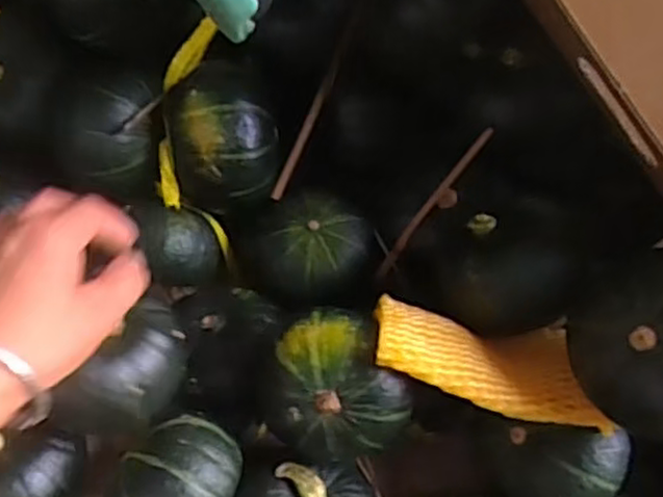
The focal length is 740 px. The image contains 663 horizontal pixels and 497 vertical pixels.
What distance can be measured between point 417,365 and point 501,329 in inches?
2.35

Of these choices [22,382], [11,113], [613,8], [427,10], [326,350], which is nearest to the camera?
[22,382]

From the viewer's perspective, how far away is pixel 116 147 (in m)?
0.467

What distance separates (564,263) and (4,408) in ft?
0.939

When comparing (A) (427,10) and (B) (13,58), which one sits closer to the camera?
(A) (427,10)

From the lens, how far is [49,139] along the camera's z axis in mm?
476

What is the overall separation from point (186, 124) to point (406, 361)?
20.3cm

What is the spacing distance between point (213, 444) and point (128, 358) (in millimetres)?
72

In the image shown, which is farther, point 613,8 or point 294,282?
point 613,8

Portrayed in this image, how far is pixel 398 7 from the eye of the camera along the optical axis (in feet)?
1.477

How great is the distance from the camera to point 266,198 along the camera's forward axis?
0.505 metres

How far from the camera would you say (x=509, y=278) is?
0.399 metres

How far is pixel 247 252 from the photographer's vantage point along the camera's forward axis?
20.04 inches

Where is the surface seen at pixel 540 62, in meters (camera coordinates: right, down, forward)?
(0.135, -0.120, 0.482)

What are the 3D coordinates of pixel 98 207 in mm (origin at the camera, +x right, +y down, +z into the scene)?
(-121, -21, 377)

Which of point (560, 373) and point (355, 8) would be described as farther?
point (355, 8)

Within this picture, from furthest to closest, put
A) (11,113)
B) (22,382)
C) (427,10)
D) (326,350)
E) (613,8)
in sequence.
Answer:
(613,8)
(11,113)
(427,10)
(326,350)
(22,382)

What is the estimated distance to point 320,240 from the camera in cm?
48.6

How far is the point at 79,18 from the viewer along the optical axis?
45.3 centimetres

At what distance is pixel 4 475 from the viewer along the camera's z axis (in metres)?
0.405

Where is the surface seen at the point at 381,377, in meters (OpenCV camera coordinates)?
(0.027, 0.070, 0.397)

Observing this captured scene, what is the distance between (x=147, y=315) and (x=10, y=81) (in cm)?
20.7

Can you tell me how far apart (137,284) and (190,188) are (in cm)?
13.3
